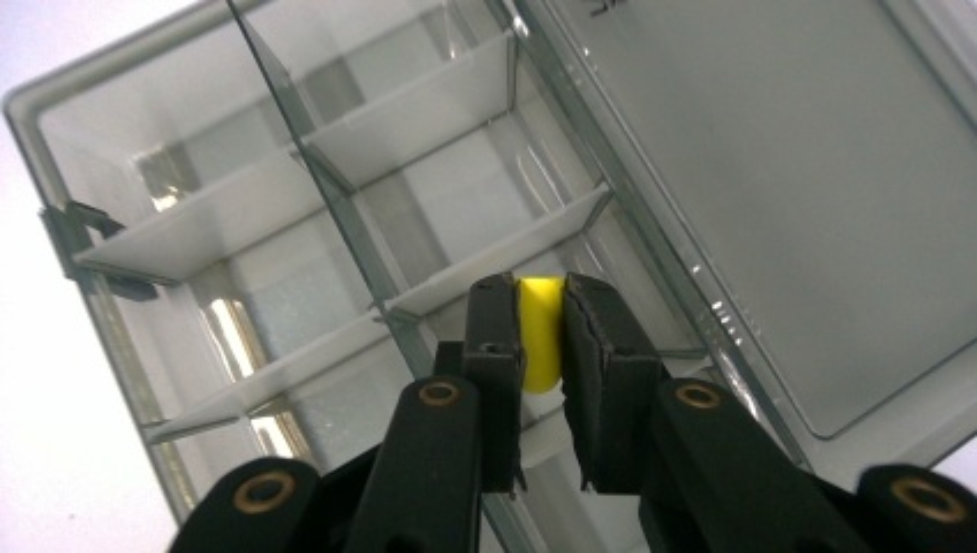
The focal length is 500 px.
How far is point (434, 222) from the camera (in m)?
0.17
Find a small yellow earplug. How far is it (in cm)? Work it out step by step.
Location: (540, 289)
Endpoints: (541, 277), (541, 392)
Size in the image = 392 - 277 = 115 px
Real size ≈ 2.1 cm
Depth = focal length * real size / size in the image = 500 * 2.1 / 115 = 9.1 cm
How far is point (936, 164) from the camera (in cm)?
15.8
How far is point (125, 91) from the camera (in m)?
0.14
